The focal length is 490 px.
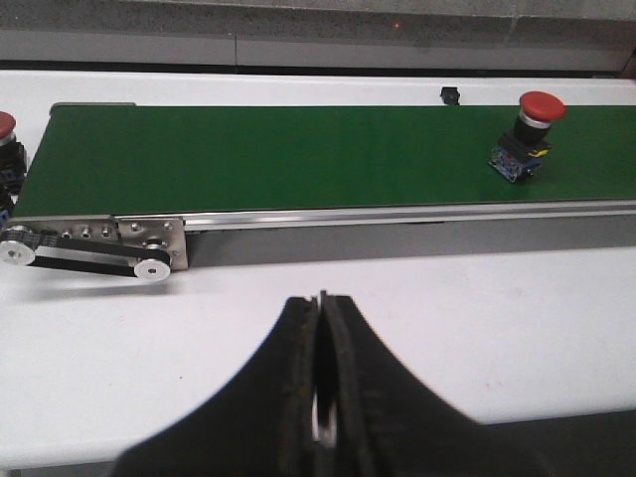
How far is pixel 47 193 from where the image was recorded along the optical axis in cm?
39.3

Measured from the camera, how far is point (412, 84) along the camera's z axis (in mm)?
689

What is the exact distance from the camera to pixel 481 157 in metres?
0.474

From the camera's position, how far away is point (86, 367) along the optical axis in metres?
0.369

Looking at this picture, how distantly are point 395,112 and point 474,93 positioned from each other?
229mm

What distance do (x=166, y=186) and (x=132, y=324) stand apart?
11.6cm

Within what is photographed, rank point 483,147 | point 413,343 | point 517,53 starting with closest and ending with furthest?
point 413,343 → point 483,147 → point 517,53

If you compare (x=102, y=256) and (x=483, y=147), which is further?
(x=483, y=147)

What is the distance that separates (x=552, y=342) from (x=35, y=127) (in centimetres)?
57.4

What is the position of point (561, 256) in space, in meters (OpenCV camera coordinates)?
(0.241, 0.040, 0.488)

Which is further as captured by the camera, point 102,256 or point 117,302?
point 117,302

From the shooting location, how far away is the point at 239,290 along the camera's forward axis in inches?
16.88

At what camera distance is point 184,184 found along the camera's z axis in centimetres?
41.5

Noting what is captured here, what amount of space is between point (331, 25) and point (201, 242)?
34.7 cm

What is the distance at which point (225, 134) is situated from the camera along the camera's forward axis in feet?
1.529

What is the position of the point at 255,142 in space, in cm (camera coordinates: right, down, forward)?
(-6.0, -7.0, 46.2)

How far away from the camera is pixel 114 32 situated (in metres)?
0.611

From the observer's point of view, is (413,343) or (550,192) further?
(550,192)

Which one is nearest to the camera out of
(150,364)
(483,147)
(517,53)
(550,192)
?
(150,364)

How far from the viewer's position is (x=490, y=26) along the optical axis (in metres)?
0.655

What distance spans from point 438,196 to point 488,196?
0.046m

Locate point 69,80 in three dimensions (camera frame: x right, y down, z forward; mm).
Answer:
(-315, -171, 620)

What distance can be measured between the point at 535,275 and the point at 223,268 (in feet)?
0.966
